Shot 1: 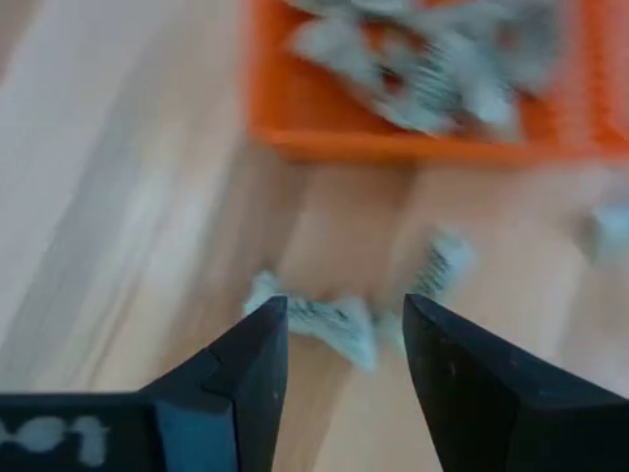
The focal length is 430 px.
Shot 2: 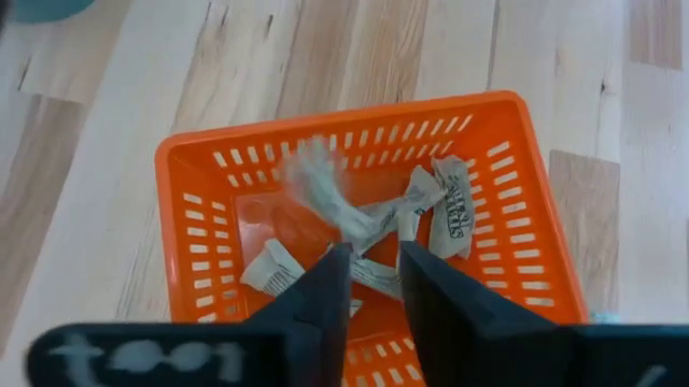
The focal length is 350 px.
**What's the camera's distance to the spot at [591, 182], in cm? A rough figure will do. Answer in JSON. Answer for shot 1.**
{"answer_cm": 20}

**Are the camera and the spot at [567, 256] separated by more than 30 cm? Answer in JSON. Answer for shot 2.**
{"answer": false}

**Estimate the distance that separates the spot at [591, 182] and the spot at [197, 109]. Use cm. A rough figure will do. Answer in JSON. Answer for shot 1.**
{"answer_cm": 18}

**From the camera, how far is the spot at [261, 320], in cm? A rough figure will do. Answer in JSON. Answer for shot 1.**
{"answer_cm": 9}

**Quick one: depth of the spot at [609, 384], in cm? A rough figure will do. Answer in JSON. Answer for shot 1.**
{"answer_cm": 19}

